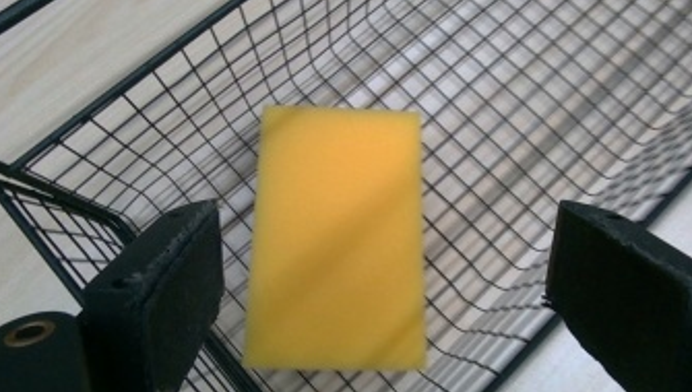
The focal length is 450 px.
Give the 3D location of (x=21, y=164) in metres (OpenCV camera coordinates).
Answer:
(-0.104, -0.010, 0.143)

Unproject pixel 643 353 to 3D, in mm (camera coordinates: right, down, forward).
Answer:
(47, 25, 70)

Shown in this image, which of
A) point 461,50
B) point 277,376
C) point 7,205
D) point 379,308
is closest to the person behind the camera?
point 7,205

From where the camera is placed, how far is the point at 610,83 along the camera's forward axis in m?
0.233

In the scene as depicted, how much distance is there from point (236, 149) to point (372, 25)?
0.098 m

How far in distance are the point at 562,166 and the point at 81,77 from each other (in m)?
0.249

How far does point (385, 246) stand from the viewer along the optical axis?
17.5 cm

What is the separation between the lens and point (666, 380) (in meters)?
0.066

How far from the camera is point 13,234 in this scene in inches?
8.30

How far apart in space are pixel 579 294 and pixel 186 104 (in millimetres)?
199

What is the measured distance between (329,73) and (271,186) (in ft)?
0.269

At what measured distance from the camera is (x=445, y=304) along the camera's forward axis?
20.4 centimetres

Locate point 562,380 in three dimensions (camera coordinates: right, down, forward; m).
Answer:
(0.096, 0.082, 0.197)

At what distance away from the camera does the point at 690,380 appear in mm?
64

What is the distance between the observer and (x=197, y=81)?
0.755ft

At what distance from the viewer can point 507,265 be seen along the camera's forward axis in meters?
0.209

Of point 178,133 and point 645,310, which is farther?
point 178,133

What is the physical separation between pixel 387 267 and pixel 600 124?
0.463 ft

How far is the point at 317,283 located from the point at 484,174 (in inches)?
4.06

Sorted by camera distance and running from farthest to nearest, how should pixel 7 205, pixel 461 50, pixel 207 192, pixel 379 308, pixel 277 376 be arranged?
pixel 461 50, pixel 207 192, pixel 277 376, pixel 379 308, pixel 7 205

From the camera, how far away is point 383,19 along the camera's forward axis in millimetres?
239

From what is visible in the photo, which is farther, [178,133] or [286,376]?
[178,133]

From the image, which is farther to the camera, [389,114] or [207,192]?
[207,192]
